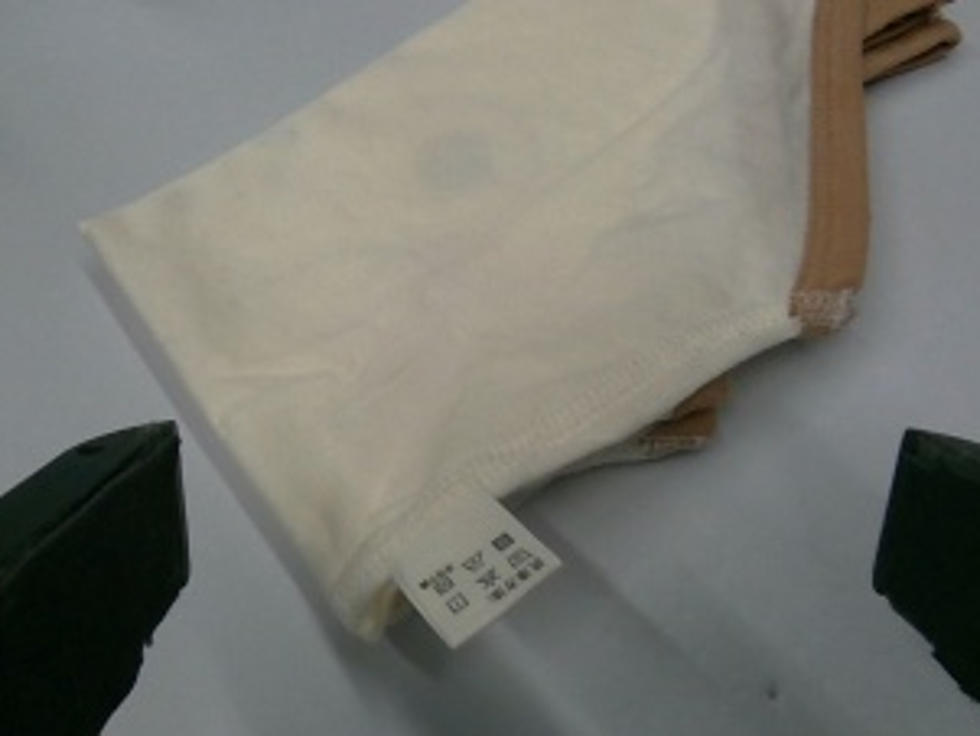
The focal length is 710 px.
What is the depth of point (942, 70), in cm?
18.5
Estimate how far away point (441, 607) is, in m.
0.098
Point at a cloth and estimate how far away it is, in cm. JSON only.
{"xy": [486, 278], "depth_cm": 15.7}
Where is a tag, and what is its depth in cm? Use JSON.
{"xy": [473, 584], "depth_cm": 9.9}
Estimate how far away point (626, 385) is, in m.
0.127
